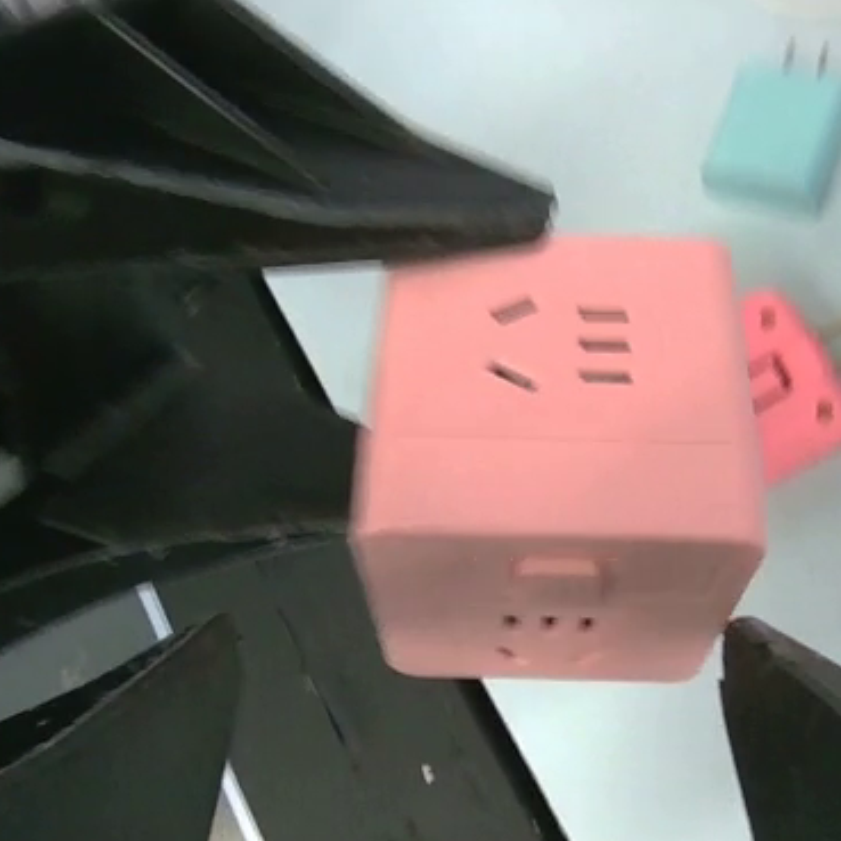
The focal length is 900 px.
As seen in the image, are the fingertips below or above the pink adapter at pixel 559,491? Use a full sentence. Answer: The fingertips appear below the pink adapter at pixel 559,491 in the image.
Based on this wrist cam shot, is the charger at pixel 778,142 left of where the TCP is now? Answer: nope
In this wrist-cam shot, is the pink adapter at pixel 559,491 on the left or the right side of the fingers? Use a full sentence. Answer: Aligning the TCP with the pink adapter at pixel 559,491 requires a shift to the right.
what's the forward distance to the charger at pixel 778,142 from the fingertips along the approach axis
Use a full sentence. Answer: In the gripper's forward direction, the gap from the tips to the charger at pixel 778,142 measures 8.8in.
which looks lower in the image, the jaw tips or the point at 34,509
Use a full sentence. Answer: In the image, the jaw tips appear lower than the point at 34,509.
